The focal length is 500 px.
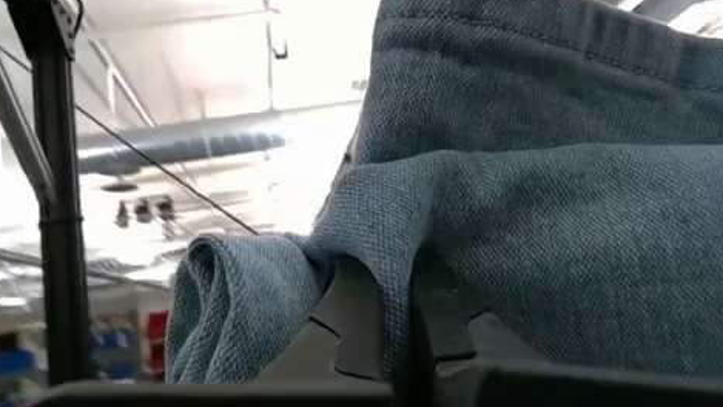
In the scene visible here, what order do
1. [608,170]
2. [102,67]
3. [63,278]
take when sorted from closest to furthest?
[608,170] < [63,278] < [102,67]

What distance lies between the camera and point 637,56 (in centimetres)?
15.6

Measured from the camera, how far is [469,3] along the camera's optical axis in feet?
0.444

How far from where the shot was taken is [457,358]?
0.065 m

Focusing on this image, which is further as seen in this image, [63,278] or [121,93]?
[121,93]

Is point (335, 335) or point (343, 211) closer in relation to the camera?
point (335, 335)

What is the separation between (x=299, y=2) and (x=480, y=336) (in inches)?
112.04

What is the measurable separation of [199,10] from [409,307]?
279.5cm

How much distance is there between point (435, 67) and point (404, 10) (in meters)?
0.018

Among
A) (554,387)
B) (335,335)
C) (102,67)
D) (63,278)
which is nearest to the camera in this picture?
(554,387)

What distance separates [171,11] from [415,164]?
9.071ft

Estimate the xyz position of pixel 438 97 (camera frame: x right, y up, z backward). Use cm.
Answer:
(2.0, 2.8, -13.5)

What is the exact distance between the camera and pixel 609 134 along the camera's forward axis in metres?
0.156

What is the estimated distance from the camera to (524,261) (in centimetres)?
11.6

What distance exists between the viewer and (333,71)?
3355mm

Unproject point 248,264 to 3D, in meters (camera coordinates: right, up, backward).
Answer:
(-0.023, -0.012, -0.098)

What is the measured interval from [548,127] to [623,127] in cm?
2.6

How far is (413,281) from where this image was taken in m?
0.091

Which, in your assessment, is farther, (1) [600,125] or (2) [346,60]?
(2) [346,60]

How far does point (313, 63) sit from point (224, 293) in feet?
10.747

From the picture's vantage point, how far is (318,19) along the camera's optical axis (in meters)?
2.815

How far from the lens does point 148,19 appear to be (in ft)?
8.193

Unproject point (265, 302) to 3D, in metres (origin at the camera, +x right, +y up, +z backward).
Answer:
(-0.019, -0.019, -0.096)
